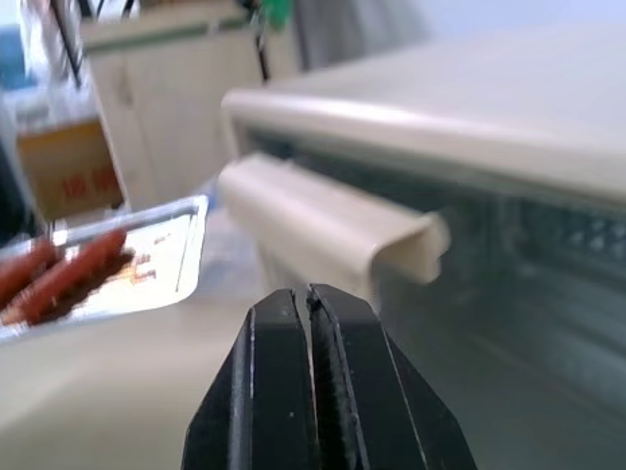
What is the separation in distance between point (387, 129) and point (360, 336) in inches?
4.63

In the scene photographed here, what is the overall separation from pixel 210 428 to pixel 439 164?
0.120 metres

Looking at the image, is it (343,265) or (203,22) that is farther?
(203,22)

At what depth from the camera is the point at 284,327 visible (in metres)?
0.075

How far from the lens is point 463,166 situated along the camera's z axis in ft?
0.500

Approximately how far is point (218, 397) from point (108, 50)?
0.990 m

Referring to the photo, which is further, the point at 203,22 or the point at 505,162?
the point at 203,22

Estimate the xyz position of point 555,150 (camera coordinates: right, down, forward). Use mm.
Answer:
(57, -20, 129)

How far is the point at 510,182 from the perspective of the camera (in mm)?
142

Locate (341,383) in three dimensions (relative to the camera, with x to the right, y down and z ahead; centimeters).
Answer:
(0.4, 1.9, 6.8)

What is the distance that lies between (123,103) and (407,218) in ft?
2.971

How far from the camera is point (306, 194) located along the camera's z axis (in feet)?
0.665

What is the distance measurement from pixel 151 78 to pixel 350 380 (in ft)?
3.270

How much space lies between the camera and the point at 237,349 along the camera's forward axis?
75mm

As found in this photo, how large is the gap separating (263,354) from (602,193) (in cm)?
9.1

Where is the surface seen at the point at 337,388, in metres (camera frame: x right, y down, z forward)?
(0.003, 0.020, 0.069)

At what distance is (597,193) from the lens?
12.2 centimetres

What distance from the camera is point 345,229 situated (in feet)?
0.547

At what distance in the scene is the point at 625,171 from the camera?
11.8 centimetres

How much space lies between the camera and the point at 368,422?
0.061m
